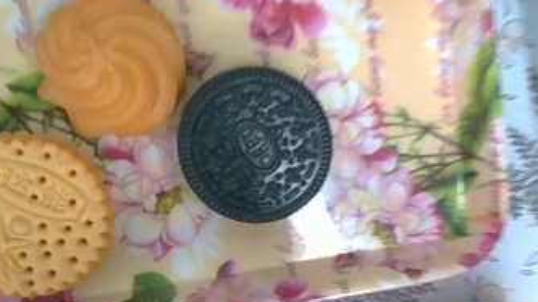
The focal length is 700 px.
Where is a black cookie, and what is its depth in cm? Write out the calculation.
Position in the image: (252, 123)
Edge pixels: (255, 67), (255, 222)
Span in pixels = 222 - 67 = 155 px
Actual span: about 4.5 cm
Distance from the camera = focal length * actual span / span in pixels = 700 * 4.5 / 155 = 20.3 cm
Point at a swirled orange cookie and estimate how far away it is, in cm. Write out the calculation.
Position in the image: (110, 52)
Edge pixels: (40, 68), (184, 57)
Span in pixels = sqrt((184 - 40)^2 + (68 - 57)^2) = 144 px
Actual span: about 3.9 cm
Distance from the camera = focal length * actual span / span in pixels = 700 * 3.9 / 144 = 19.0 cm
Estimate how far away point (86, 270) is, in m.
0.20
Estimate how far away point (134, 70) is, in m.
0.19
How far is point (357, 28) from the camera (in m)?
0.22
